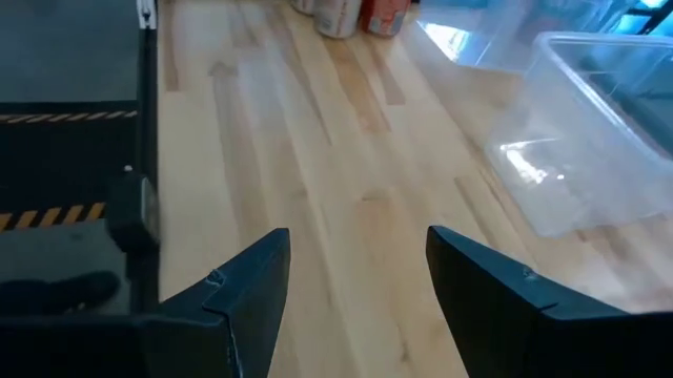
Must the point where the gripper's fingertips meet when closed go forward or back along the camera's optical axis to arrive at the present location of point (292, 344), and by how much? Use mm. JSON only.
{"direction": "forward", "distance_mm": 162}

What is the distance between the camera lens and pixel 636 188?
28.0 centimetres

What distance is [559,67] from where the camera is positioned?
1.041 ft

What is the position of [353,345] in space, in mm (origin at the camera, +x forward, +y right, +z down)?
(279, 15, 129)

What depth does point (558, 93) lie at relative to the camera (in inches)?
12.88

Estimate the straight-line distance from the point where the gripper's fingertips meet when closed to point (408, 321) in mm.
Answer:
221

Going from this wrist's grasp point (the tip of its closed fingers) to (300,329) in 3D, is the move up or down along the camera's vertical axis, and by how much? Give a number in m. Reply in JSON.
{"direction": "down", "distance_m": 0.097}

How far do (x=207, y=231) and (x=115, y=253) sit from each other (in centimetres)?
7.5

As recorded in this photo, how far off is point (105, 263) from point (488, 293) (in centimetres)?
30.6

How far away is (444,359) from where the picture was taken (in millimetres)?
287

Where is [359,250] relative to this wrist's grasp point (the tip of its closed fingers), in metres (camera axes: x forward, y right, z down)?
(0.221, 0.012, 0.041)

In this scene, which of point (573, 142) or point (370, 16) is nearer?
point (573, 142)

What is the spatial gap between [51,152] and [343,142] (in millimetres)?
300

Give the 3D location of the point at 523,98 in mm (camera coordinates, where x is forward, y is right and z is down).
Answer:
(386, 214, -103)

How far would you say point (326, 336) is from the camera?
0.279 meters

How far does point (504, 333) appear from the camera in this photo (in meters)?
0.068

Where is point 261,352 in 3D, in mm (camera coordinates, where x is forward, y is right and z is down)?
(77, -17, 37)

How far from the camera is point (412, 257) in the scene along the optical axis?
1.106 ft

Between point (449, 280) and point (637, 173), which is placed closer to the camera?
point (449, 280)

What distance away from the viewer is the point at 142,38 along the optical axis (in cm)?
44.9

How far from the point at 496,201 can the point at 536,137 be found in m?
0.084

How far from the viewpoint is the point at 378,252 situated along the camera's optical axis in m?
0.334

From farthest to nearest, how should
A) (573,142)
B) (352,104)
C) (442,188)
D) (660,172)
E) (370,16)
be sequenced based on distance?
(370,16) → (352,104) → (442,188) → (573,142) → (660,172)

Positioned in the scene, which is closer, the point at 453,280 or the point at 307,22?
the point at 453,280

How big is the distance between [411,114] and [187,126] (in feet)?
0.928

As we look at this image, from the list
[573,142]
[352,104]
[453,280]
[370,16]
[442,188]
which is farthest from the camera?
[370,16]

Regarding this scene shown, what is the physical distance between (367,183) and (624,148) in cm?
22.7
